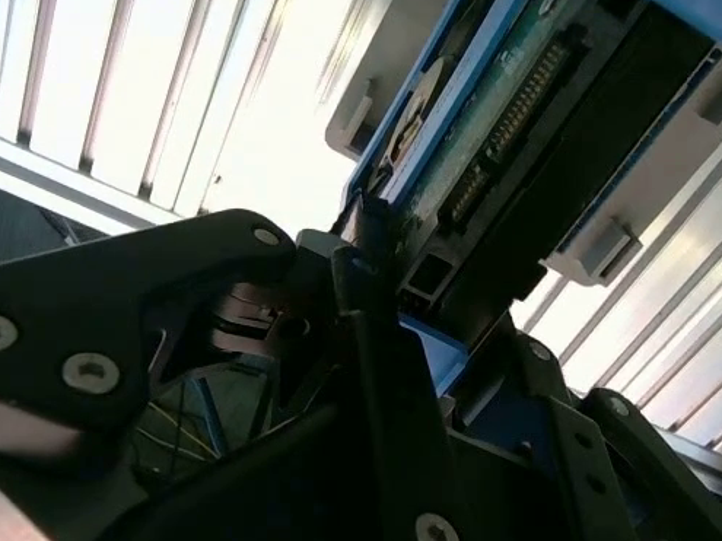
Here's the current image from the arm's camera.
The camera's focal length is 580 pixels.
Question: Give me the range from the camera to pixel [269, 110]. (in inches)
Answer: About 14.0 in from the camera.

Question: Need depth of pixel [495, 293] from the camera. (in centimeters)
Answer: About 12.3 cm from the camera.

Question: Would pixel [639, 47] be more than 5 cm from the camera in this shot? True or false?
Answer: true

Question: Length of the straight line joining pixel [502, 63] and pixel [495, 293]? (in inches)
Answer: 1.9 in or so.

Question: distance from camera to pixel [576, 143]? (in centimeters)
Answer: That's 10.8 cm.

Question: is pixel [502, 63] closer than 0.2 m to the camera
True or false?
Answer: true

